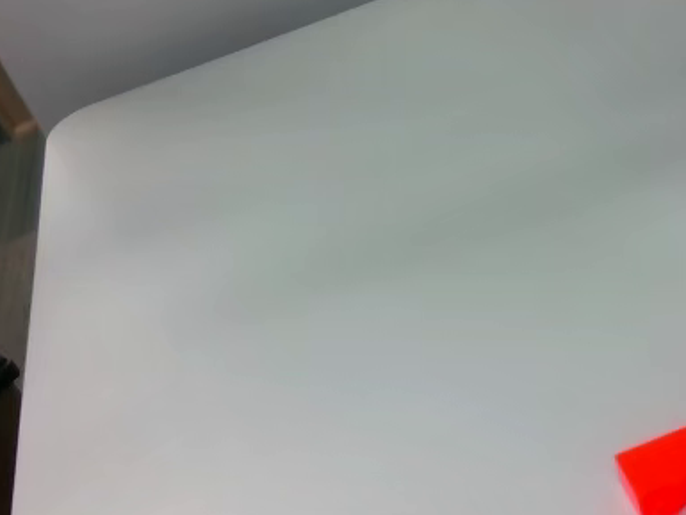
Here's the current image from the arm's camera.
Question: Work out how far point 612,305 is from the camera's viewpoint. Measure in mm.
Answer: 433 mm

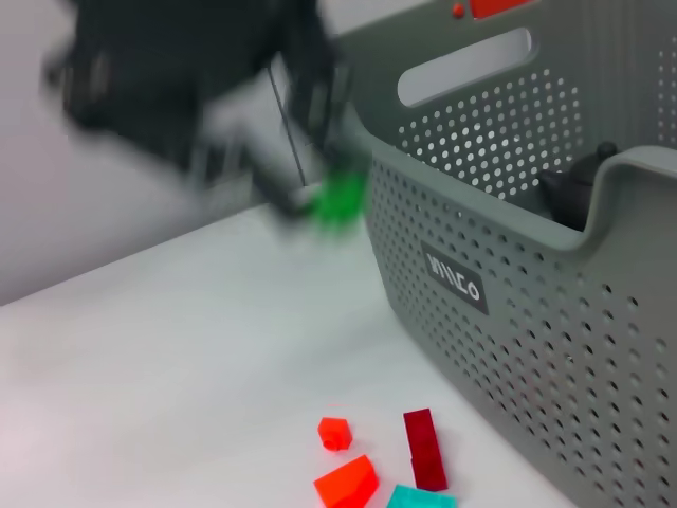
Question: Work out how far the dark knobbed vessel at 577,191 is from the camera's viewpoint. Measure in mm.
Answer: 465 mm

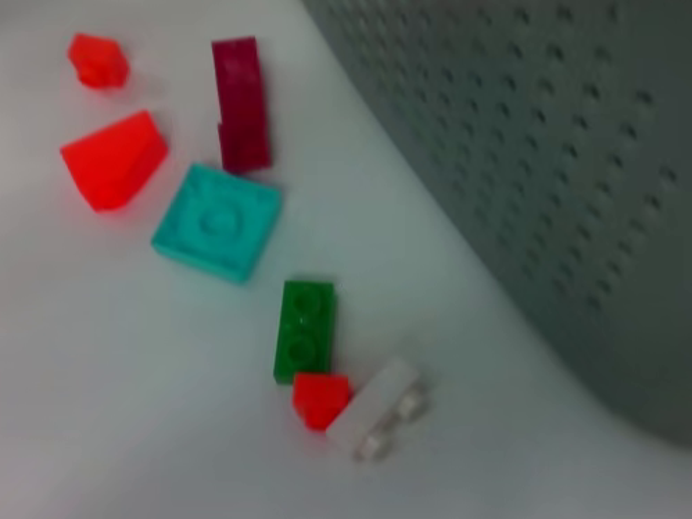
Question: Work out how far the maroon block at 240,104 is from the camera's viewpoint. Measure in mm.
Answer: 287 mm

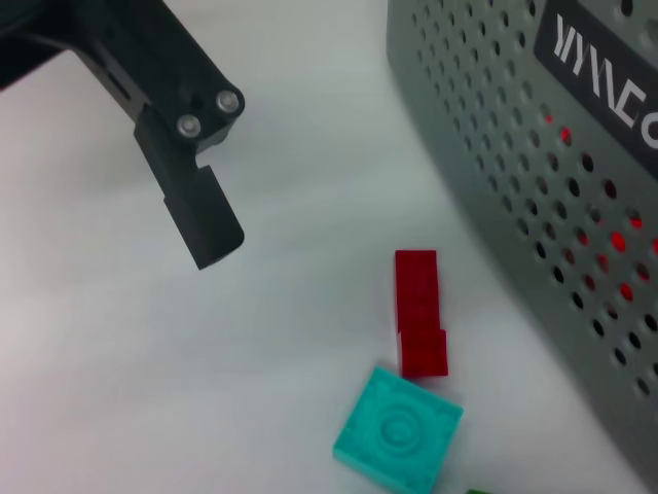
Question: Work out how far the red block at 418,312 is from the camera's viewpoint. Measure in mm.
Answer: 221 mm

